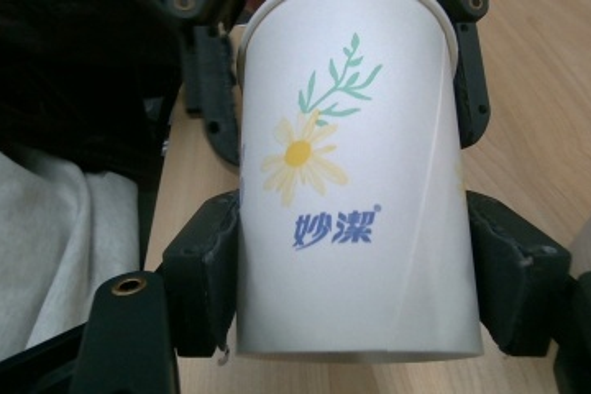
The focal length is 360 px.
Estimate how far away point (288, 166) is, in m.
0.075
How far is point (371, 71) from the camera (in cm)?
7.5
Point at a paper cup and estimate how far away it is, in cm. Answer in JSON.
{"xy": [357, 283], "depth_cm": 6.6}
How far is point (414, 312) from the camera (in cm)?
6.5
